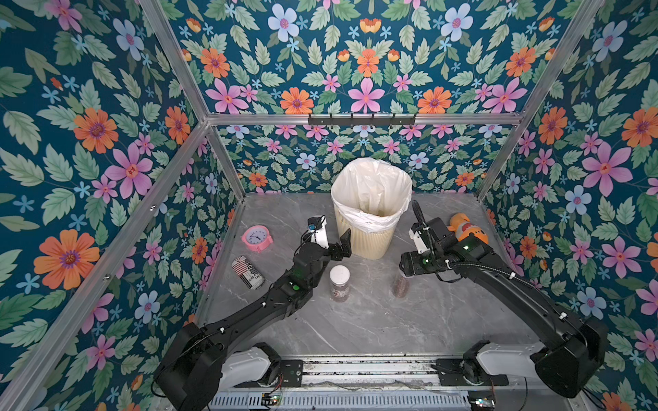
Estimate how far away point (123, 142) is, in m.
0.629
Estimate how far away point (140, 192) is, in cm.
68.1
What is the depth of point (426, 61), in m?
0.805
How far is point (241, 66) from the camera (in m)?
0.815
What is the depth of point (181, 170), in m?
0.836
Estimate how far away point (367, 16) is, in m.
0.713
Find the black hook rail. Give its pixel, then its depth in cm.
(331, 121), 93.8 cm
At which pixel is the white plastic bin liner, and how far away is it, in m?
(375, 194), 0.987 m
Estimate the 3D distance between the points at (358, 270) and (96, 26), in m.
0.969
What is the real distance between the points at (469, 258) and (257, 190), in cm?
103.0
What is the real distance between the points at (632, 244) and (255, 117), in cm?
118.6
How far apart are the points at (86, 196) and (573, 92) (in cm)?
130.8
